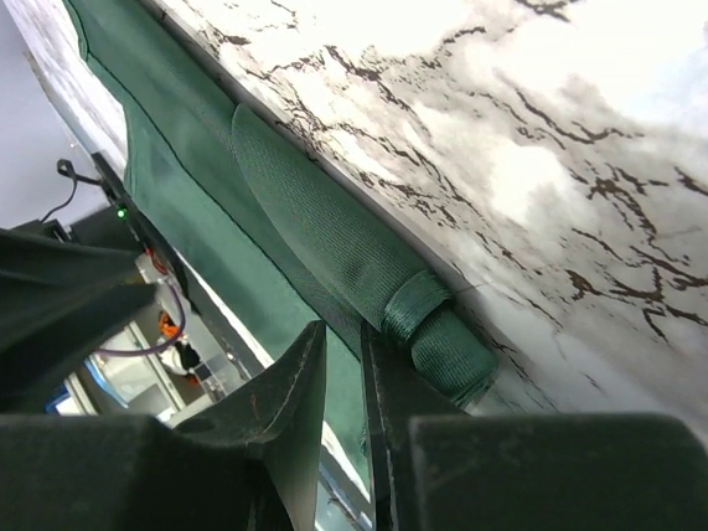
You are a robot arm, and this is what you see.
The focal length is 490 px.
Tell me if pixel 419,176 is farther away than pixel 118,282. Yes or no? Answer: no
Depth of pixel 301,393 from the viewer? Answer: 9.0 cm
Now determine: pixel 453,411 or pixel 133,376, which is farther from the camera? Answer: pixel 133,376
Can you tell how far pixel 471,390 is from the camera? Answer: 11.0 cm
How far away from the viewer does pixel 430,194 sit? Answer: 9.7 cm
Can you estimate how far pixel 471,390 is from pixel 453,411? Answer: 3.1 cm
